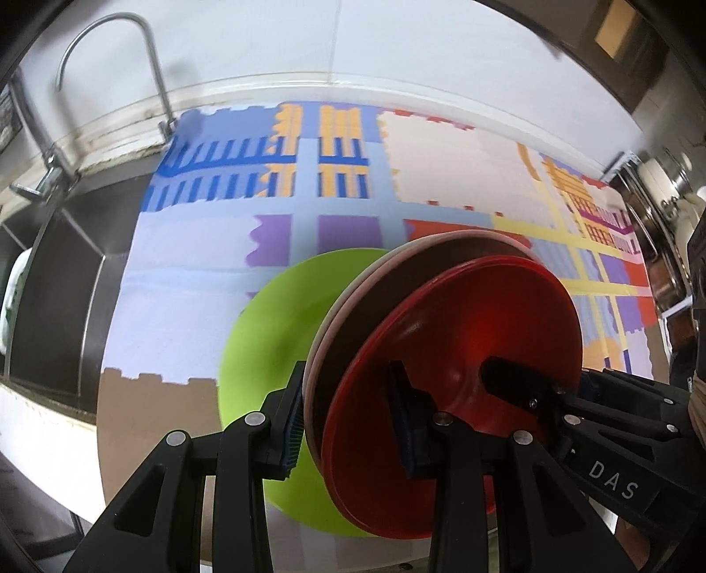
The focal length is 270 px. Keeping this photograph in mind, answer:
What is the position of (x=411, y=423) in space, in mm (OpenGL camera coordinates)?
(19, -39, -77)

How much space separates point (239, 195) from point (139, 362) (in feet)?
0.64

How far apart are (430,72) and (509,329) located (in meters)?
0.41

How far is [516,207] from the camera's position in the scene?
316mm

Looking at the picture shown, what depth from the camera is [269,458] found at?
0.07 meters

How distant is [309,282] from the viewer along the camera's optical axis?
0.20 m

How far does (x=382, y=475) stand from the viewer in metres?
0.10

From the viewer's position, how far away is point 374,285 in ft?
0.30

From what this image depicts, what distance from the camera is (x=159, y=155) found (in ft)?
0.95

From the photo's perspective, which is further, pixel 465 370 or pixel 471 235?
pixel 465 370

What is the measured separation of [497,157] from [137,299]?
53.3 cm

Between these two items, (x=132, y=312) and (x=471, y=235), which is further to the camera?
(x=132, y=312)

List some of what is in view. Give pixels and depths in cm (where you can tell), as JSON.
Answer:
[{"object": "curved faucet", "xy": [155, 65]}, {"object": "worktop", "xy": [177, 265], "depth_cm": 21.7}, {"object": "desk", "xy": [66, 445]}, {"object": "steel sink", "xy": [66, 282]}, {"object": "lime-green plate", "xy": [274, 335], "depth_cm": 18.3}]

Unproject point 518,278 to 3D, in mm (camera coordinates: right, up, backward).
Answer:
(75, 10, -105)

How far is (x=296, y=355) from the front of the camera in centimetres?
18.5

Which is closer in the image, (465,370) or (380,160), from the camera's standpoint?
(465,370)

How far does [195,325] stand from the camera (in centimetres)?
19.9

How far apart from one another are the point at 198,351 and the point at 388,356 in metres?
0.15
